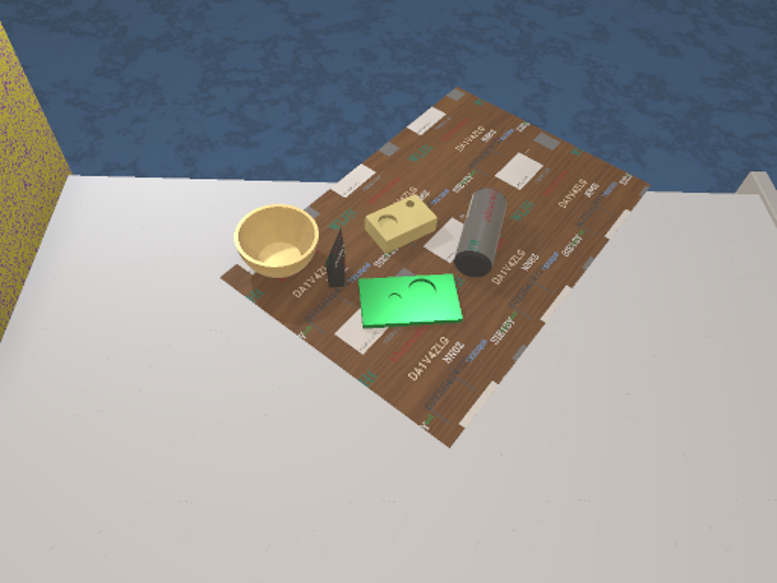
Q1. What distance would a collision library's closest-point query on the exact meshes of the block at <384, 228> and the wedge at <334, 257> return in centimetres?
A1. 6 cm

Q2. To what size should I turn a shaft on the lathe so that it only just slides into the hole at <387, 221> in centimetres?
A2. 3 cm

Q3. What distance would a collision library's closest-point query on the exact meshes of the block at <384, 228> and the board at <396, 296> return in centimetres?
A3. 5 cm

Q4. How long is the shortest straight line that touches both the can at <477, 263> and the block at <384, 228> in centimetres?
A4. 4 cm

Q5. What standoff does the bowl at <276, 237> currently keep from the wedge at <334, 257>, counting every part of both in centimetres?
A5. 2 cm

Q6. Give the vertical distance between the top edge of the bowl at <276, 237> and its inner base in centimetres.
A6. 5 cm

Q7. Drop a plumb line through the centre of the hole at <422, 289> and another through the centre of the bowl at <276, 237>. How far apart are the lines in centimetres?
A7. 20 cm

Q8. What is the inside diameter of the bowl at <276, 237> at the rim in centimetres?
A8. 10 cm

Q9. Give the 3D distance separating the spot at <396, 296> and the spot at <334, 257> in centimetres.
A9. 10 cm

